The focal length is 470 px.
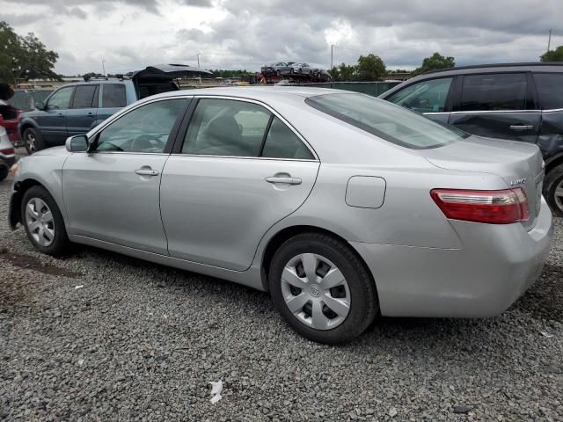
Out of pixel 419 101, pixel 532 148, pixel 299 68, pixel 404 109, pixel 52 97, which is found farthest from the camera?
pixel 299 68

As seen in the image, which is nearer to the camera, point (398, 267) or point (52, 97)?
point (398, 267)

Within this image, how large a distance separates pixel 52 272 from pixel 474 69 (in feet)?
16.8

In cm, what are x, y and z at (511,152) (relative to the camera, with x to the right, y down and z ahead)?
(137, -35, 279)

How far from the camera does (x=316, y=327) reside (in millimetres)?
2863

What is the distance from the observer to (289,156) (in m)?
2.90

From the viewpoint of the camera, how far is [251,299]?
11.8 ft

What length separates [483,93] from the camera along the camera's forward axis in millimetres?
5531

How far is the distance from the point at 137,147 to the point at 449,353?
107 inches

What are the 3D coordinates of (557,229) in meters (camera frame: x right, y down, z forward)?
(2.87, 0.19, 4.87)

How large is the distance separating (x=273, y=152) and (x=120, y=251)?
5.62ft

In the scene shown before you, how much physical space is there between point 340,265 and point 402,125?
111cm

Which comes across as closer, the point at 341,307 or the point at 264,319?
the point at 341,307

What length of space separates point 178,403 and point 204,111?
6.57 ft

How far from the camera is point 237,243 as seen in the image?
3094 millimetres

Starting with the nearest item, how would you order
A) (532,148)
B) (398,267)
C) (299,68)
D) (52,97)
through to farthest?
1. (398,267)
2. (532,148)
3. (52,97)
4. (299,68)

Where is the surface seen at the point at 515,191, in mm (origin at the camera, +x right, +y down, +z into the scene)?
(1205, -102, 2408)

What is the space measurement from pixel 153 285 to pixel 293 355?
1.54 meters

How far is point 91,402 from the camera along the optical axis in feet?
7.97

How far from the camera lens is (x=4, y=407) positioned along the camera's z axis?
7.91ft

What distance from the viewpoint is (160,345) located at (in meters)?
2.95

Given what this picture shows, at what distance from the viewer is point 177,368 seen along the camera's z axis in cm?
270

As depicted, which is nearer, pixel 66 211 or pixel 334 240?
pixel 334 240
